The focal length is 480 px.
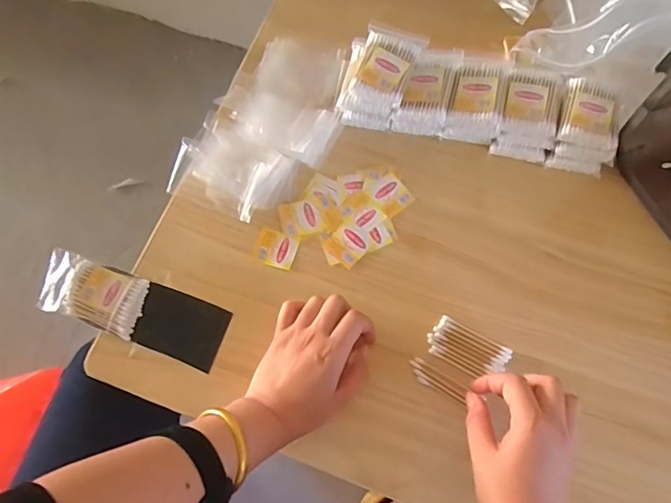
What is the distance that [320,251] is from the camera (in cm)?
50.5

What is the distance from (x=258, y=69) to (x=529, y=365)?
44.4 centimetres

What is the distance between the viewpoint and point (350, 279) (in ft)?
1.621

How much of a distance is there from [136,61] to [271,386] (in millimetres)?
1011

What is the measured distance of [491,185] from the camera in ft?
1.721

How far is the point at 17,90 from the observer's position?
3.718ft

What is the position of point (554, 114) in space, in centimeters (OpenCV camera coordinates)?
(22.5, -14.1, 49.2)

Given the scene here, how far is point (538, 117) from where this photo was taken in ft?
1.612

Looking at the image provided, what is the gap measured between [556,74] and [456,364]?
0.331 metres

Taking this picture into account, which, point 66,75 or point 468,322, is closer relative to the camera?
point 468,322

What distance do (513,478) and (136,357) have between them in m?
0.356

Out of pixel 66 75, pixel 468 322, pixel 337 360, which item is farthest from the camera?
pixel 66 75

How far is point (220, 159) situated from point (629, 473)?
51.1 centimetres

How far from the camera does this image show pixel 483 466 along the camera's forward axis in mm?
369

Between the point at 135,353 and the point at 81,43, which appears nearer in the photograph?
the point at 135,353

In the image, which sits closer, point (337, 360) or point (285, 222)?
point (337, 360)

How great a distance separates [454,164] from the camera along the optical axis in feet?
1.756

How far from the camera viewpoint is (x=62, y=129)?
110.0 centimetres

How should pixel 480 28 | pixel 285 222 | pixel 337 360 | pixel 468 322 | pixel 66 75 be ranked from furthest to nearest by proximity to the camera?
pixel 66 75 > pixel 480 28 > pixel 285 222 > pixel 468 322 > pixel 337 360

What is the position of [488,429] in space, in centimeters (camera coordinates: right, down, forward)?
(12.4, 14.4, 38.7)

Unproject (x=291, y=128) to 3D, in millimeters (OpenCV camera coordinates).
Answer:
(-49, -138, 539)

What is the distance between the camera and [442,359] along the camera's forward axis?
1.507 ft

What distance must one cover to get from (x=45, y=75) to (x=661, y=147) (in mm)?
1266
